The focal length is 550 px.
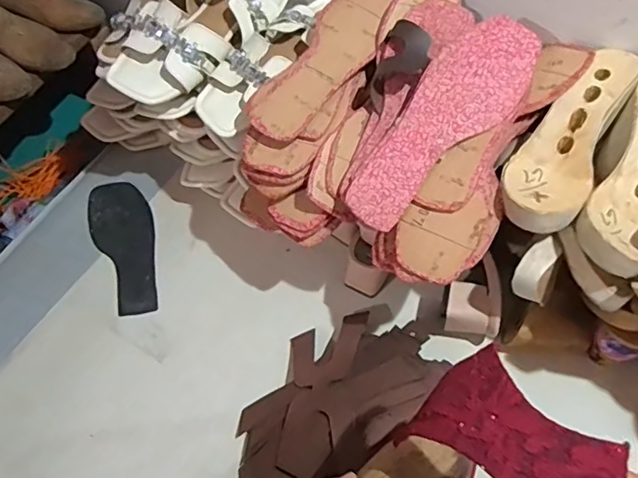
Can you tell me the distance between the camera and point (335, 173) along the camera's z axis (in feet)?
1.83

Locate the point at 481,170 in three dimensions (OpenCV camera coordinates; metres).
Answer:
(0.161, -0.068, 0.547)

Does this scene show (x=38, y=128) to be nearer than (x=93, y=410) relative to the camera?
No

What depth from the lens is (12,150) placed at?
3.257 feet

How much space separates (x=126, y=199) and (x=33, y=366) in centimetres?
25.3

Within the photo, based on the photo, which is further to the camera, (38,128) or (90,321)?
(38,128)

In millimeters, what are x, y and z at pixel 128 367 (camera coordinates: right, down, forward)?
(-224, 151, 634)

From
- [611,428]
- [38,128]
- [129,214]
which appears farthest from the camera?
[38,128]

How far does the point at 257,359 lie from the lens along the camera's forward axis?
0.64 m

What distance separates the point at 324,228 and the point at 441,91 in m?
0.18

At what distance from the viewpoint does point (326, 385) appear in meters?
0.58

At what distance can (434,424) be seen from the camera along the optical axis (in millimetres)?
381

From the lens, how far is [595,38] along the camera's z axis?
1.925 ft

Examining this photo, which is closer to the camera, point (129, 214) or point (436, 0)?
point (436, 0)

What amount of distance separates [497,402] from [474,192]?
23.0 cm

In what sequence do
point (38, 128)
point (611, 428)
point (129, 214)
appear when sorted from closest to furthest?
1. point (611, 428)
2. point (129, 214)
3. point (38, 128)

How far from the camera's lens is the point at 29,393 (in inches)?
23.73

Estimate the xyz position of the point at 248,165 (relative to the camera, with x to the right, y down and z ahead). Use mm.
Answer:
(-73, -76, 565)

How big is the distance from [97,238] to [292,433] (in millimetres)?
377

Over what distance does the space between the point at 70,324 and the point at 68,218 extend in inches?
6.64

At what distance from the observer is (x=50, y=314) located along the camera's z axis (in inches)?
26.15

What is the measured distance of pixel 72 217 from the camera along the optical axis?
744mm

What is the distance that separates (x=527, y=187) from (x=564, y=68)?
148mm
